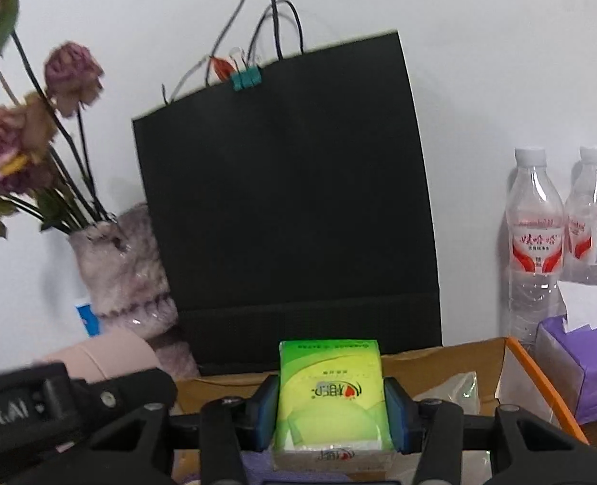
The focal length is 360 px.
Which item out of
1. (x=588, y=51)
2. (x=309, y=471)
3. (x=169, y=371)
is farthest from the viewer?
(x=169, y=371)

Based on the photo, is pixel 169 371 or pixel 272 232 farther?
pixel 169 371

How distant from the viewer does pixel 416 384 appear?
279 mm

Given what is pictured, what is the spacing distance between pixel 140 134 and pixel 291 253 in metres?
0.189

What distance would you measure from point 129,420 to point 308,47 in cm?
38.5

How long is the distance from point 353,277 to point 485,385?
0.523 ft

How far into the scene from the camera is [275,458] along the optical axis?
0.105 metres

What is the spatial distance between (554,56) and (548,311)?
11.01 inches

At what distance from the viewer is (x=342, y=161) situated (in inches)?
10.22

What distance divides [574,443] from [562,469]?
0.048 feet

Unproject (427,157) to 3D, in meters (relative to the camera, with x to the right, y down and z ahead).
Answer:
(0.133, -0.093, 0.353)

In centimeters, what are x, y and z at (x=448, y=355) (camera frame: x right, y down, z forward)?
(12.5, 9.2, 26.7)

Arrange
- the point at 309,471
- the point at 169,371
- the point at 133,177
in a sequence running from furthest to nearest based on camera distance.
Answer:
the point at 133,177 → the point at 169,371 → the point at 309,471

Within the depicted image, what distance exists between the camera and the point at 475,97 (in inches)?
12.55

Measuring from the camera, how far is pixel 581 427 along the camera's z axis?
0.201 m

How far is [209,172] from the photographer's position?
29.7 centimetres

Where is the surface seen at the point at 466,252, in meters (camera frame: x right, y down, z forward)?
(0.186, 0.007, 0.367)

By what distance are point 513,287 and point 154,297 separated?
394 mm

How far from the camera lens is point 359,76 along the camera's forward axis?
23.9cm

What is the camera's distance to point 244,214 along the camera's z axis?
29.6cm

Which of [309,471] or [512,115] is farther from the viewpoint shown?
[512,115]

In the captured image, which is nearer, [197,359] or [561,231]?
[561,231]

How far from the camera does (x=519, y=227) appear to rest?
0.972 ft
